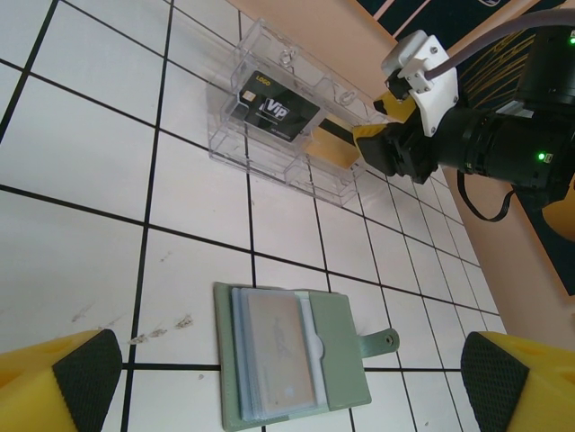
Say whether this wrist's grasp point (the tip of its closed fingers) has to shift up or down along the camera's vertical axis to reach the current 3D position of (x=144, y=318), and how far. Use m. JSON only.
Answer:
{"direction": "down", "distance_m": 0.032}

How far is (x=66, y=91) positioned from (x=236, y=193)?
0.531 ft

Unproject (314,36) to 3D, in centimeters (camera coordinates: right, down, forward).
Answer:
(5.0, -31.2, 60.9)

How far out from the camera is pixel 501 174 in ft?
0.993

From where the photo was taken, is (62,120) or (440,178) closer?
(62,120)

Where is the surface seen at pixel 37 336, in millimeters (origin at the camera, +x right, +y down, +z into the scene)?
(-136, 64, 192)

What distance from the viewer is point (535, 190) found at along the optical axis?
293 mm

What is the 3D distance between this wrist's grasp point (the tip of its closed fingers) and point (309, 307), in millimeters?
243

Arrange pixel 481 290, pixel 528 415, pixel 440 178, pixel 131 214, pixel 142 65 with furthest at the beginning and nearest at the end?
pixel 440 178
pixel 481 290
pixel 142 65
pixel 131 214
pixel 528 415

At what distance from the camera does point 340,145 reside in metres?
0.431

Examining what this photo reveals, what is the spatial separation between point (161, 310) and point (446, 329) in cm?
42.7

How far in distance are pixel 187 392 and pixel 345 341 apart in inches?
6.54

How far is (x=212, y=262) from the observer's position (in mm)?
292

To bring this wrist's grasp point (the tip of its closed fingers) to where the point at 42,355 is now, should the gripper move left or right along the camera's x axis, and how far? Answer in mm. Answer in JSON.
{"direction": "left", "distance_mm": 54}

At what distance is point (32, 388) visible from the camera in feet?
0.212

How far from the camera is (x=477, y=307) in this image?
2.053 feet

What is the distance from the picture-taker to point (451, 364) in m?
0.476

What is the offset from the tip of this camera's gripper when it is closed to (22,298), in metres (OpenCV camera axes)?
(-0.148, 0.010, 0.102)

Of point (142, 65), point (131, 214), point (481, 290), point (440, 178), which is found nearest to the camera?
point (131, 214)

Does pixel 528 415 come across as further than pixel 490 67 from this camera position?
No

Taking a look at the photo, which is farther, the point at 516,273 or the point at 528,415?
the point at 516,273

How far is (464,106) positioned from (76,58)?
0.359m

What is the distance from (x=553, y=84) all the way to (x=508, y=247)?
0.572m

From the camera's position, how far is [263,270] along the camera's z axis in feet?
1.067

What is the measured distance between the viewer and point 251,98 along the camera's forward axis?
349mm

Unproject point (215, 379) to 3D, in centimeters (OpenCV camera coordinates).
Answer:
(-4.9, 11.3, 24.8)

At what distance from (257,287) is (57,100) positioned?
8.43 inches
